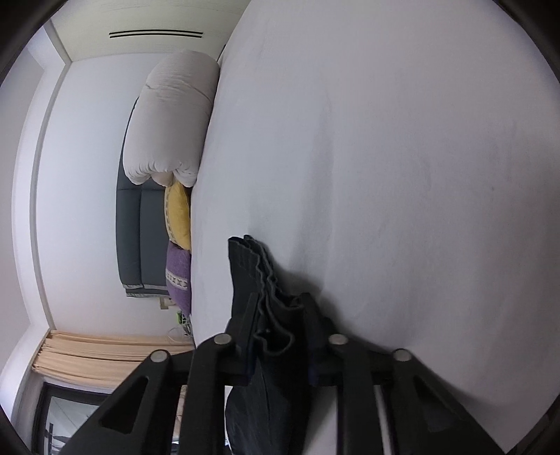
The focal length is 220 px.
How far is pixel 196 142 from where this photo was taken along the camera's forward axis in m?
0.833

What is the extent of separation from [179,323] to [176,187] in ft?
5.860

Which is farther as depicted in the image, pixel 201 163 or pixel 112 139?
pixel 112 139

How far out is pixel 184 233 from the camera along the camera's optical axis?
1275 mm

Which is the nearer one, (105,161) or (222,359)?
(222,359)

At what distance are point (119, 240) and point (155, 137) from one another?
1.534 metres

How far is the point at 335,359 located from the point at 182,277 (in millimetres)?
1416

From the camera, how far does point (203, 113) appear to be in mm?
818

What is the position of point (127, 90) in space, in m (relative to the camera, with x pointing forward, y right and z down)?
(1.549, -1.776, -1.762)

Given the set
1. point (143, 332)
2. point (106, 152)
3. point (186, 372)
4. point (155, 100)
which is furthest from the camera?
point (143, 332)

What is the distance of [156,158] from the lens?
30.53 inches

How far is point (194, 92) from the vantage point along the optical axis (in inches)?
30.03

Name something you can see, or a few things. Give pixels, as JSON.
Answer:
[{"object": "sheet", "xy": [385, 157]}]

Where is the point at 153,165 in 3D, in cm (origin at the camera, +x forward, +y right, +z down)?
(79.2, -56.4, -34.2)

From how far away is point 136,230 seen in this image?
1832 mm

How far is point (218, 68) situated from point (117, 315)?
260.8 cm

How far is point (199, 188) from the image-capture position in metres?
0.880

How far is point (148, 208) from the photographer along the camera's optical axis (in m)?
1.874
